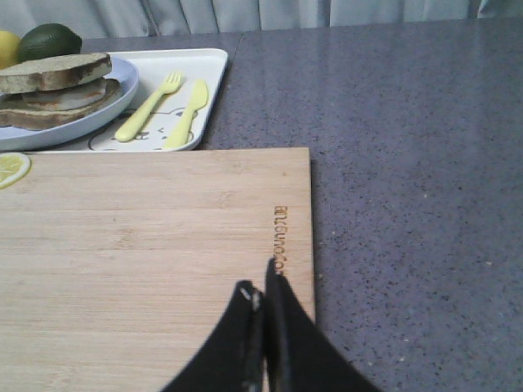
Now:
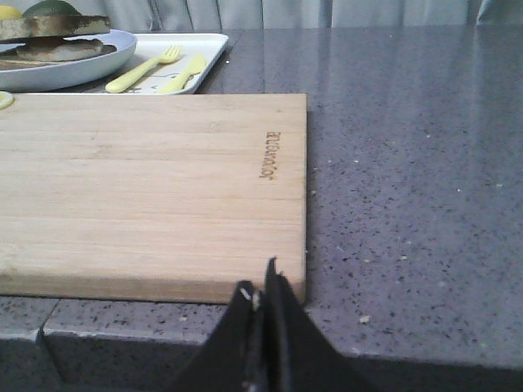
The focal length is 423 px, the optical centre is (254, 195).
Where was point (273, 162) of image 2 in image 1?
[283, 250]
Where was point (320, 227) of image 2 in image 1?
[328, 321]
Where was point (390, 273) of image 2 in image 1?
[390, 378]
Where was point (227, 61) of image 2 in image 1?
[228, 86]
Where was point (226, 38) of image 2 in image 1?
[225, 55]
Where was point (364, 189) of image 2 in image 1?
[366, 271]
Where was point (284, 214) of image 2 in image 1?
hidden
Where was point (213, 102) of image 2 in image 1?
[221, 162]
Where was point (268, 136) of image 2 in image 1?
[276, 212]
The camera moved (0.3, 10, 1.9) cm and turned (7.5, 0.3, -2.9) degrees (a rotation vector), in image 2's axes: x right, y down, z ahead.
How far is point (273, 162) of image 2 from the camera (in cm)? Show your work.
Match in image 1: (283, 250)
Lens distortion: small
With the camera's turn undone = (283, 250) rotated by (-7.5, -0.3, 2.9) degrees = (277, 309)
Parallax in y = 309 - 162 = 147 px
Pixels from centre = 309 - 195 = 114 px
Depth = (focal length * move down - pixels from centre * move ahead) / parallax = (423 * 10 - 114 * 1.9) / 147 = (4230 - 216.6) / 147 = 4013.4 / 147 = 27.3 cm
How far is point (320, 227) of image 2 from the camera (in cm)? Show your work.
Match in image 1: (328, 321)
Lens distortion: small
With the camera's turn undone = (328, 321) rotated by (-7.5, -0.3, 2.9) degrees = (321, 388)
Parallax in y = 388 - 227 = 161 px
Pixels from centre = 388 - 195 = 193 px
Depth = (focal length * move down - pixels from centre * move ahead) / parallax = (423 * 10 - 193 * 1.9) / 161 = (4230 - 366.7) / 161 = 3863.3 / 161 = 24.0 cm
